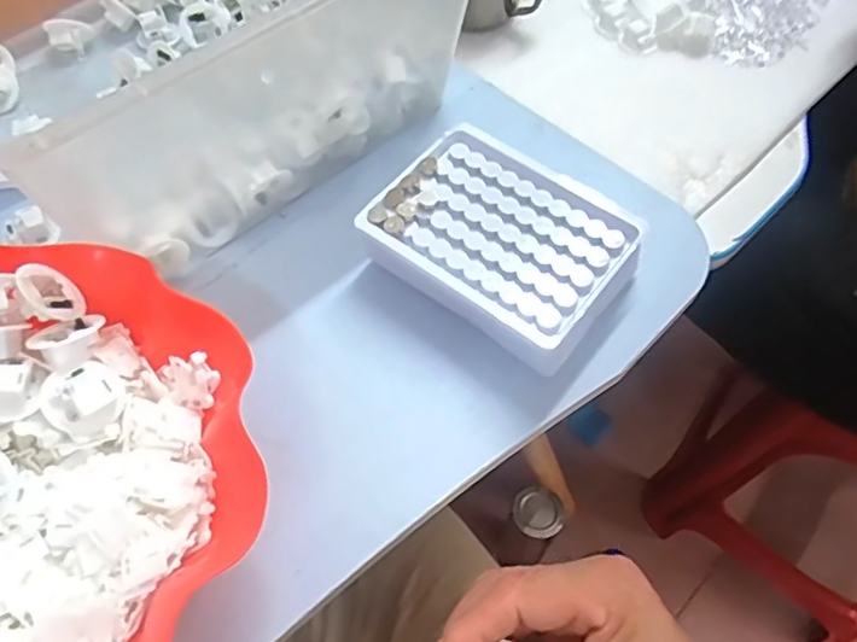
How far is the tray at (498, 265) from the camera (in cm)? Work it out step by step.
Edges: (403, 172), (605, 307)
Actual size ≈ 13.7 cm
Size in the image = √((605 − 403)² + (307 − 172)²) = 243 px
Focal length ≈ 690 px
Depth = focal length × actual size ÷ size in the image = 690 × 13.7 ÷ 243 = 38.9 cm
